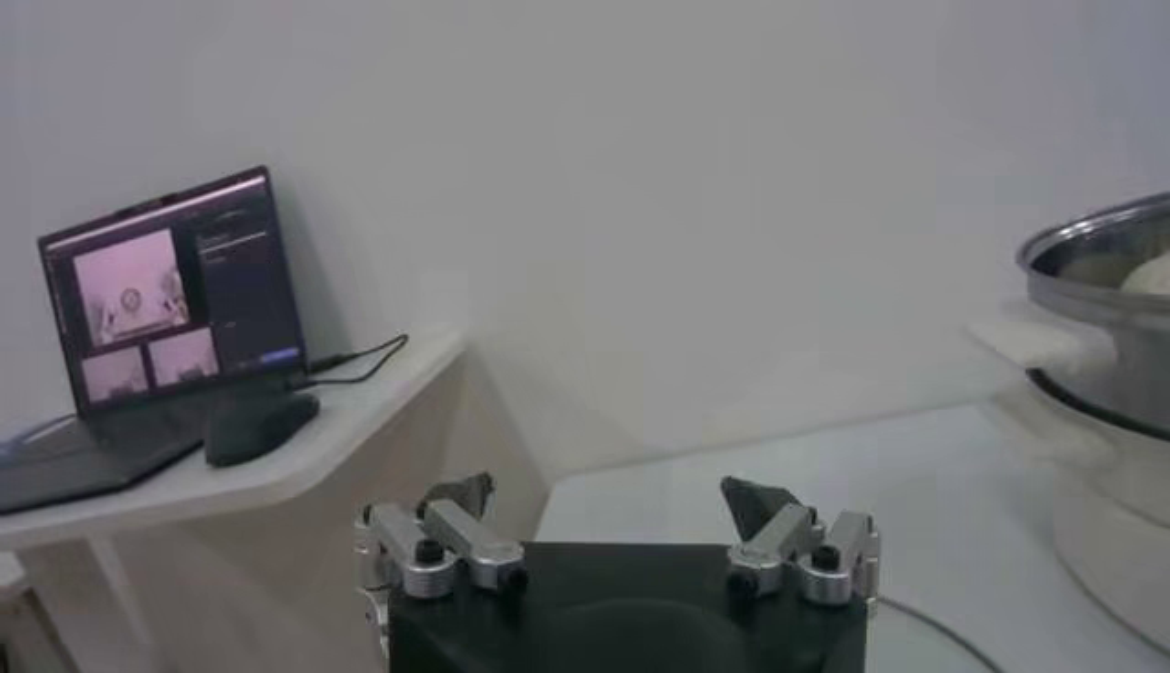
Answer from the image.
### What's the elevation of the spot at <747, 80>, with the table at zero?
around 39.2 cm

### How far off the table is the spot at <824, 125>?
around 32.7 cm

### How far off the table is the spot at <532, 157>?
around 38.2 cm

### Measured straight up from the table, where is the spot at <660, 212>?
around 28.6 cm

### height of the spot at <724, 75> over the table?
around 40.3 cm

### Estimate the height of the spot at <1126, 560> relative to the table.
around 5.6 cm

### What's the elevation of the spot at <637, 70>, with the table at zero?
around 43.4 cm

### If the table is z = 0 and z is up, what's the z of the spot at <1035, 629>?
around 0.0 cm

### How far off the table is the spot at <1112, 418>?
around 14.9 cm

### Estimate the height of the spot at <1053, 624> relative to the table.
around 0.0 cm

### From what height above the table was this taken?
around 34.5 cm

